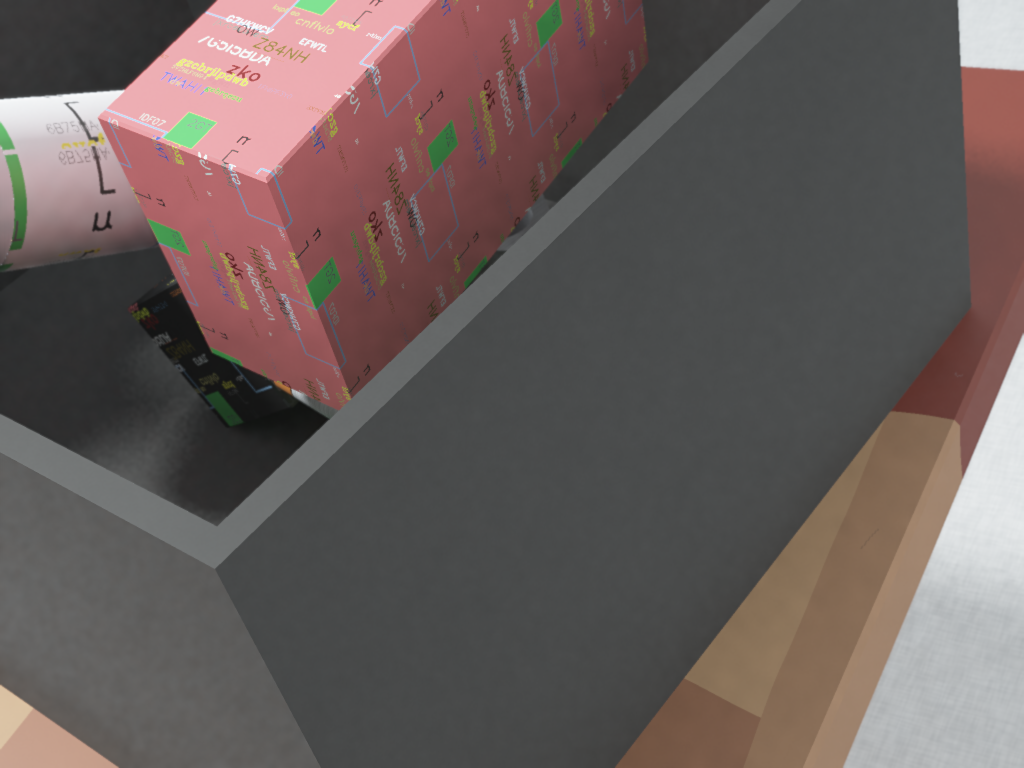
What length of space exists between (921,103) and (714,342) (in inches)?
4.61

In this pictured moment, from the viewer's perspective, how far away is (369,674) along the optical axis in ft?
1.12

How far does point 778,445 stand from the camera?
466 millimetres

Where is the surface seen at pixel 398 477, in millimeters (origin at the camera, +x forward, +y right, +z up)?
(331, -24, -20)

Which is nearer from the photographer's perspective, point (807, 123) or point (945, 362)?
point (807, 123)

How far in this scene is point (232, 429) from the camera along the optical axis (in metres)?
0.59

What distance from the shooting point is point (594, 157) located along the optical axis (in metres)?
0.62

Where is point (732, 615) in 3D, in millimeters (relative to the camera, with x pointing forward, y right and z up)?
(475, 68, -71)

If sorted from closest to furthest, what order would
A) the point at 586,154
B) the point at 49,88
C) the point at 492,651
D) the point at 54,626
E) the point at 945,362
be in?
the point at 492,651 → the point at 54,626 → the point at 945,362 → the point at 586,154 → the point at 49,88

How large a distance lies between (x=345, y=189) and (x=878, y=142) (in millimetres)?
165

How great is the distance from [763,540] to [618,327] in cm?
12.6

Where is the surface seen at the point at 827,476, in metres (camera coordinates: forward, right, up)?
(0.500, 0.102, -0.030)

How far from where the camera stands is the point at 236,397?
0.57 meters

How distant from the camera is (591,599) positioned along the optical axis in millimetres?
407

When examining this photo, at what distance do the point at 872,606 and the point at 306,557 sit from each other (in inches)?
8.47

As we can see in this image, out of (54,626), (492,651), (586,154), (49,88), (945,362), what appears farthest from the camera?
(49,88)

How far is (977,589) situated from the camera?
49.13 inches

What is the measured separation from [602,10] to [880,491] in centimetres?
17.7

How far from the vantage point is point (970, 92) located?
0.65 meters

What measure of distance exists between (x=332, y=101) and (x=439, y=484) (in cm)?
10.5

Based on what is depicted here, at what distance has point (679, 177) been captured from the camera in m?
0.38

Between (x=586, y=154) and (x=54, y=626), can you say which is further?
(x=586, y=154)

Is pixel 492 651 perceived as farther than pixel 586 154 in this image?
No
